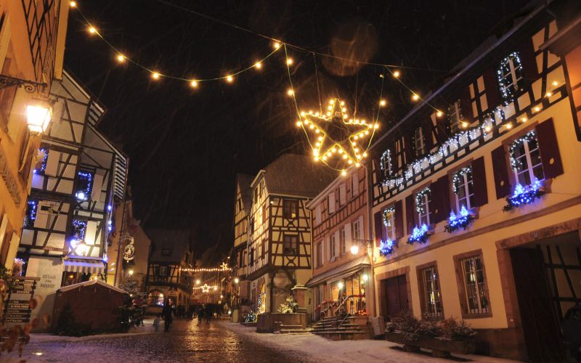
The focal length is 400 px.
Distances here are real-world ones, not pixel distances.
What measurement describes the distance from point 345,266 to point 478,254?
9.64 metres

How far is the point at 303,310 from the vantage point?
88.2 ft

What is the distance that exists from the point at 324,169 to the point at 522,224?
24669mm

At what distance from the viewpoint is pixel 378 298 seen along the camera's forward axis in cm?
1797

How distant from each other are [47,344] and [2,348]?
1187cm

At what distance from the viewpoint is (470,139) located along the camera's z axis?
13.2 m

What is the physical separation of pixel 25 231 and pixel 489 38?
2293 centimetres

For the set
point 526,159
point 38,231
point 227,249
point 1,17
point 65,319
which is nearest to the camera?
point 1,17

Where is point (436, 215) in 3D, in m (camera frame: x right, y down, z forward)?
(5.28, 1.24, 14.52)

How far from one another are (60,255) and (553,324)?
70.6 ft

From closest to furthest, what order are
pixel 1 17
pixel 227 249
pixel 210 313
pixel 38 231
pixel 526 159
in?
pixel 1 17
pixel 526 159
pixel 38 231
pixel 210 313
pixel 227 249

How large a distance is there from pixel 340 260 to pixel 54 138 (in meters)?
17.2

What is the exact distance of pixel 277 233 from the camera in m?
30.8

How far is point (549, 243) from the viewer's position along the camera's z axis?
1120 centimetres

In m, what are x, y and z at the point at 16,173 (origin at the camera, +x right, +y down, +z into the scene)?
(-6.93, -0.19, 10.18)

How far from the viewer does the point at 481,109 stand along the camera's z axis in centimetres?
1291

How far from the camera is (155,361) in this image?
9531mm

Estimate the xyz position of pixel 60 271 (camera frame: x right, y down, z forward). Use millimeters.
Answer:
(-11909, 4684, 20859)

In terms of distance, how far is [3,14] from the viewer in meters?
7.03

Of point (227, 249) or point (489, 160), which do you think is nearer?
point (489, 160)

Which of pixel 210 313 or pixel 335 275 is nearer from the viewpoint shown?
pixel 335 275

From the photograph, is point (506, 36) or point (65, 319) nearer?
point (506, 36)

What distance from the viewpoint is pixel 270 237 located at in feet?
101
